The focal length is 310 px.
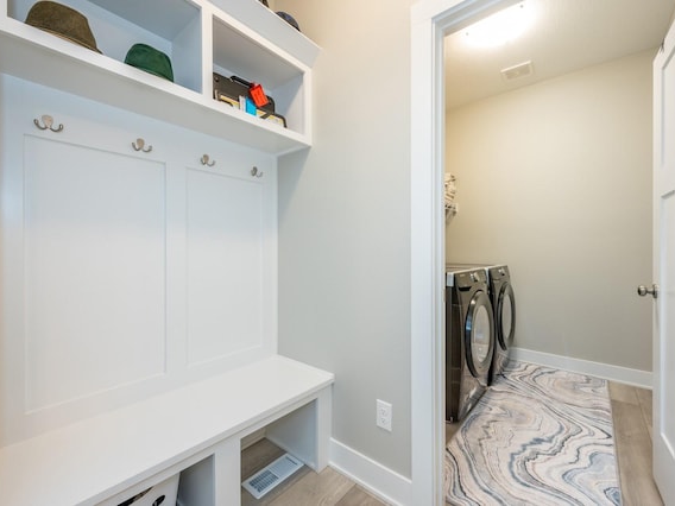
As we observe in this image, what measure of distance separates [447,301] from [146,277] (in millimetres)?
1534

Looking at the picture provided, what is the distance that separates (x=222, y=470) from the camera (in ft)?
3.76

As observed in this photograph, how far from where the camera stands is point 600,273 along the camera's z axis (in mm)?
2544

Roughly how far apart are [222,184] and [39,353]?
0.97 metres

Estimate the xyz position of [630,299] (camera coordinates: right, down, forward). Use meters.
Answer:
(2.28, 0.37, 2.44)

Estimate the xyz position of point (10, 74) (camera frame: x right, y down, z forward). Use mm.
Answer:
(-1058, -578, 1000)

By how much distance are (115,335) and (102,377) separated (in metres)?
0.16

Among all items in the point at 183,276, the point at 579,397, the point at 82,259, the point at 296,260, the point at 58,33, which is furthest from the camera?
the point at 579,397

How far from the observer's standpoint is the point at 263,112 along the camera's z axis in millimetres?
1480

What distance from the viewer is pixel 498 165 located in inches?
117

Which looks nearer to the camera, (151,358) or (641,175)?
(151,358)

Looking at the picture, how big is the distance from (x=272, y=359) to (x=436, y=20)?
70.0 inches

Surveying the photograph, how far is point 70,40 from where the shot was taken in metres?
0.90

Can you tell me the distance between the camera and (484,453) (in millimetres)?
1669

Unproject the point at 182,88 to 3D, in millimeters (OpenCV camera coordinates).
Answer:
(-557, -590, 1112)

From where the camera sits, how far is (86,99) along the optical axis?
115cm

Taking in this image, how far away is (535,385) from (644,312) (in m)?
0.99

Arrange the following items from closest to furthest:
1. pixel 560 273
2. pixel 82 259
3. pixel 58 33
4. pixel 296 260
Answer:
1. pixel 58 33
2. pixel 82 259
3. pixel 296 260
4. pixel 560 273

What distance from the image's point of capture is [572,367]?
8.83 feet

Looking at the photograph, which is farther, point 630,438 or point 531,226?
point 531,226

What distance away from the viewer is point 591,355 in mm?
2610

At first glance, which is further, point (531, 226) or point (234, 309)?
point (531, 226)

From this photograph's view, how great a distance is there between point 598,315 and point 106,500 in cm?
328
